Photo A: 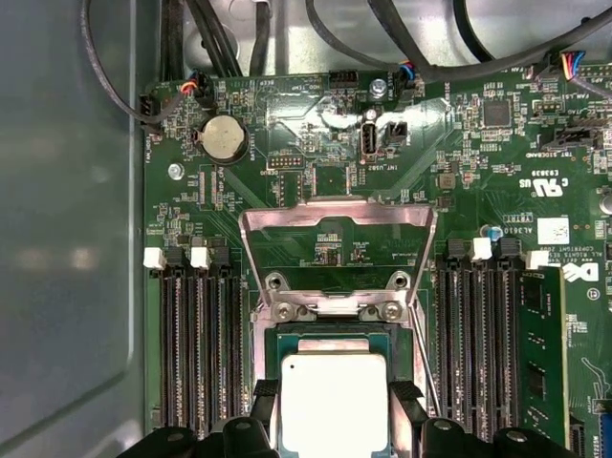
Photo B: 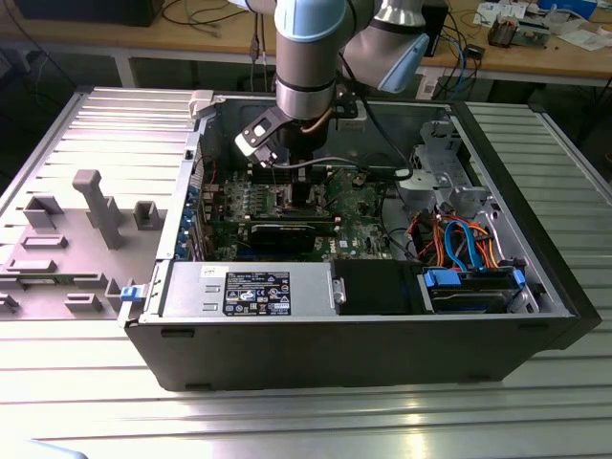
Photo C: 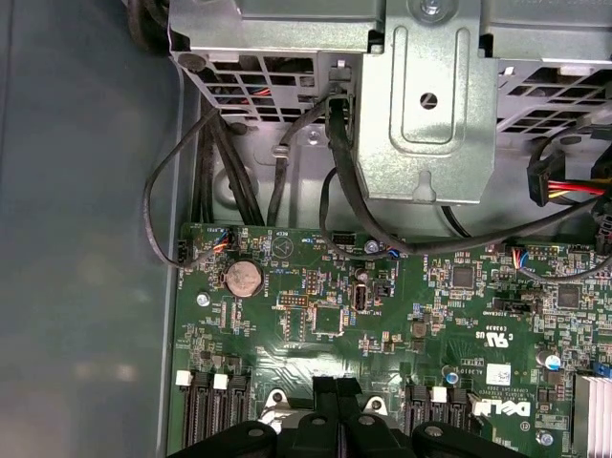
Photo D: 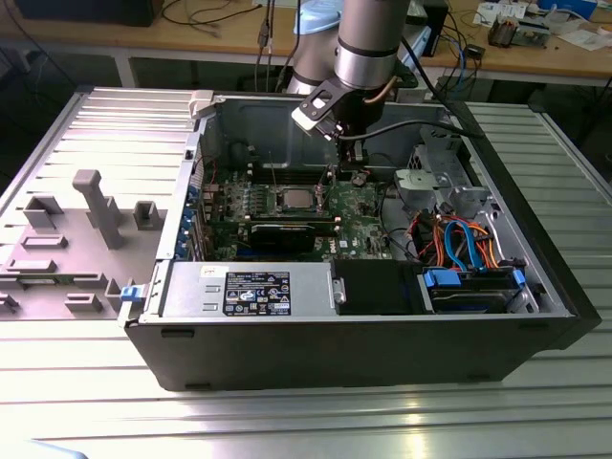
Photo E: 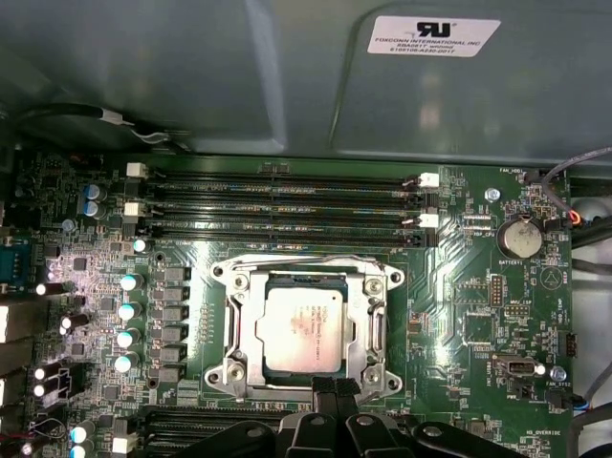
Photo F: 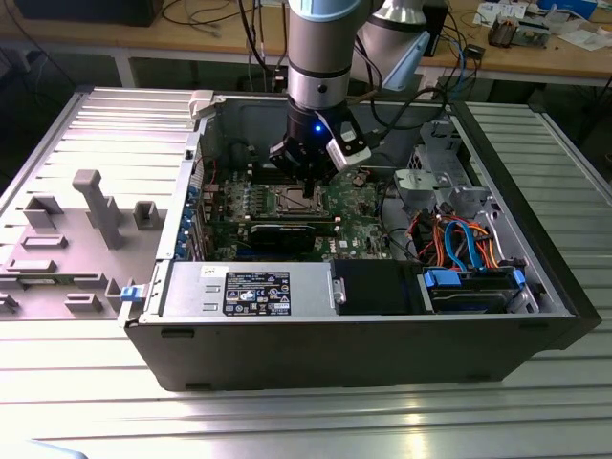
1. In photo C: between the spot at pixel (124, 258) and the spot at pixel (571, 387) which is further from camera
spot at pixel (571, 387)
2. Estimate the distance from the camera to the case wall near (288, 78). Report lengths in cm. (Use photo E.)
12.1
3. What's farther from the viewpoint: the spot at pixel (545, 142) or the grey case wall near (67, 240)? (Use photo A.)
spot at pixel (545, 142)
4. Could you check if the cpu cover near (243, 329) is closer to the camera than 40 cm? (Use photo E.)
yes
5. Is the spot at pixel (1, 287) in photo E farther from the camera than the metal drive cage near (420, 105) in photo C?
yes
